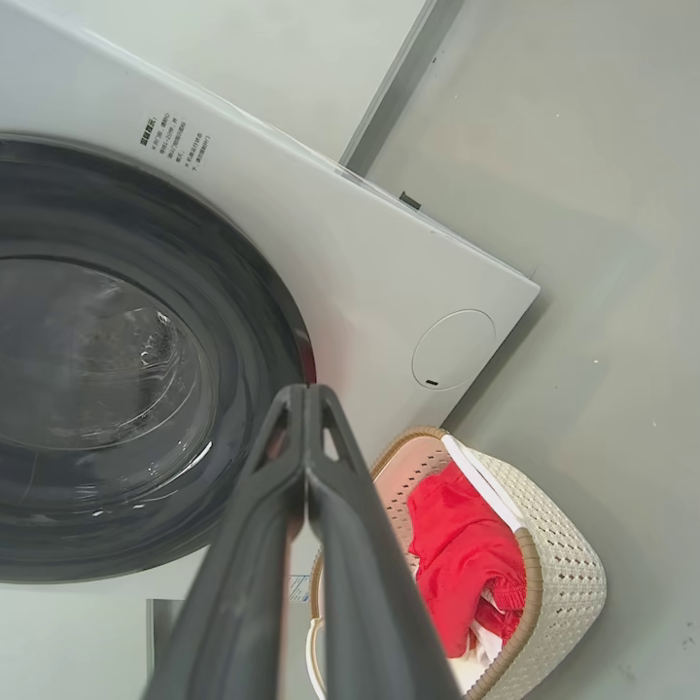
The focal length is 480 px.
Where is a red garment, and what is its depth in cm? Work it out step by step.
Position in the image: (466, 547)
Endpoints: (431, 475), (494, 633)
Size in pixels = √((494 - 431)² + (633 - 475)²) = 170 px
Actual size ≈ 16.2 cm
Depth = focal length · actual size / size in pixels = 480 · 16.2 / 170 = 45.7 cm
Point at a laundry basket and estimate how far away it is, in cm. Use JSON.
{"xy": [565, 575], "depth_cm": 39.9}
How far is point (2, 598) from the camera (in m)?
1.093
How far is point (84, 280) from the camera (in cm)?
42.6
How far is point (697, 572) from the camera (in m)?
0.388
